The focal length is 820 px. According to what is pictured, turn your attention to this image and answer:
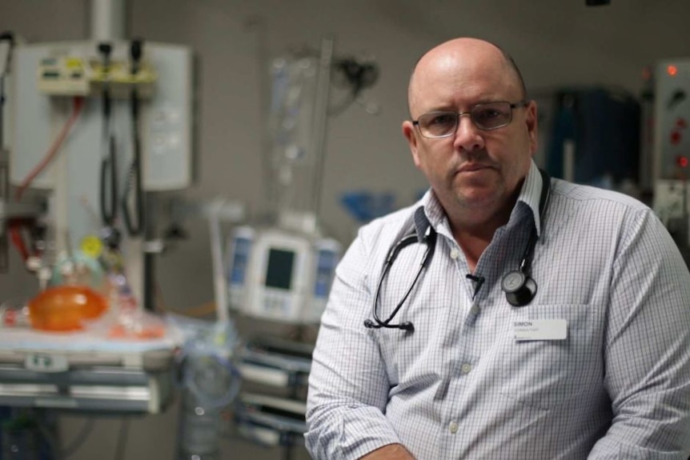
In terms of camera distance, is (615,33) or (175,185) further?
(615,33)

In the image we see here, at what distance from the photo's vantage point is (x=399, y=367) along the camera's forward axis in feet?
6.02

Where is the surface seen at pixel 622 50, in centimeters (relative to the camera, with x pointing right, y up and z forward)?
(125, 81, 370)

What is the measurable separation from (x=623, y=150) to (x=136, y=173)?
77.9 inches

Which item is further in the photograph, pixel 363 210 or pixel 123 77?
pixel 363 210

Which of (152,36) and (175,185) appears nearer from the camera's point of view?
(175,185)

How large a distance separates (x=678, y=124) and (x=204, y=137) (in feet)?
7.16

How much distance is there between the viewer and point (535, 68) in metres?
3.74

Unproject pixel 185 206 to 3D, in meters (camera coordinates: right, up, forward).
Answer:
(-0.64, 0.09, 3.29)

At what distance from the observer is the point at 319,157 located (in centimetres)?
342

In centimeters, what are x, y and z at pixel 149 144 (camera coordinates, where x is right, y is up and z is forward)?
(-73, 32, 307)

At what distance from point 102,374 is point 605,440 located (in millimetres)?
1740

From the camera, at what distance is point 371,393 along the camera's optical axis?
1.86 metres

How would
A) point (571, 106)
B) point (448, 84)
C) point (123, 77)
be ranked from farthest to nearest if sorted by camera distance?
1. point (571, 106)
2. point (123, 77)
3. point (448, 84)

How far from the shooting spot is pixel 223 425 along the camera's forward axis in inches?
131

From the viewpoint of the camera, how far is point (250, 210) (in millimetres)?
3941

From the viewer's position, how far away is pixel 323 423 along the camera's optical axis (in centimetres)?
184

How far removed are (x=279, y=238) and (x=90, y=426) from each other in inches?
62.9

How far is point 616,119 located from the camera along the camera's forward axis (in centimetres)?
346

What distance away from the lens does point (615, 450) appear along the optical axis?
156 cm

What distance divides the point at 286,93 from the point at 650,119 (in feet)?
4.79

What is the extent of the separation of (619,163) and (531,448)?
81.7 inches

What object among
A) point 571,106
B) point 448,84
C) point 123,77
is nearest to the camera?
point 448,84
